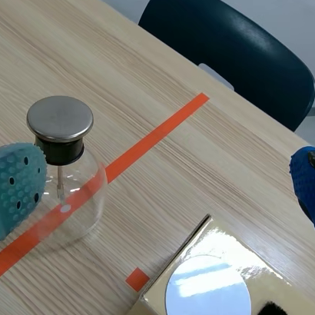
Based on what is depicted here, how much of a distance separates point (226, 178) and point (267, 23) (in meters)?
0.93

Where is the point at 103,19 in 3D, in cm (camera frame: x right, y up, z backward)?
(-10.9, 28.0, -61.5)

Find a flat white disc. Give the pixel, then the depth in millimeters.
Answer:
(207, 299), 232 millimeters

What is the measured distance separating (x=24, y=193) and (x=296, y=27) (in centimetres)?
132.9

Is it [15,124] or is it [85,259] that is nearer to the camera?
[85,259]

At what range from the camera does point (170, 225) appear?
377 mm

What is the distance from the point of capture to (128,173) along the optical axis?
41.1 cm

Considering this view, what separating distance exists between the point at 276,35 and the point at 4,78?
3.493ft

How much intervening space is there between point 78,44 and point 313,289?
1.759 ft

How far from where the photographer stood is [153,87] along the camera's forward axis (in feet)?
1.72

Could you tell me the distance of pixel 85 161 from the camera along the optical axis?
0.29 meters

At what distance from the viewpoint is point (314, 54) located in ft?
4.22

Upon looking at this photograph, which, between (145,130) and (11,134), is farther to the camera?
(145,130)

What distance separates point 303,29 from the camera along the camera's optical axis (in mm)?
1167

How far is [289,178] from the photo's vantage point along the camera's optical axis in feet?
1.53

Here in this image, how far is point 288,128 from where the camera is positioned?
565 millimetres

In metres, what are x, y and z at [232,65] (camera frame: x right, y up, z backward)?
(0.161, 0.198, -0.627)

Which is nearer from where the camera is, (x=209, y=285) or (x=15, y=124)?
(x=209, y=285)
